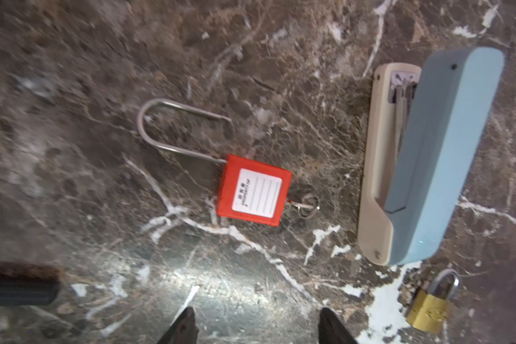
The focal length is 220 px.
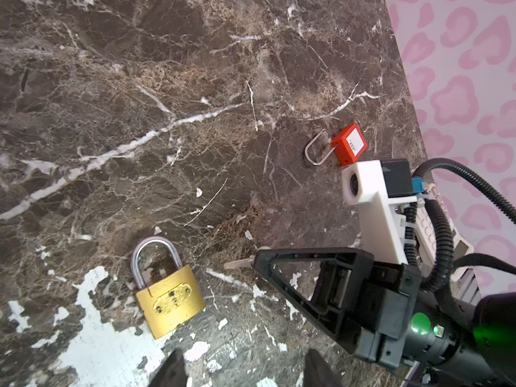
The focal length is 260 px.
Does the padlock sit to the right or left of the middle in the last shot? left
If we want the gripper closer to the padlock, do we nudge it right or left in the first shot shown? right
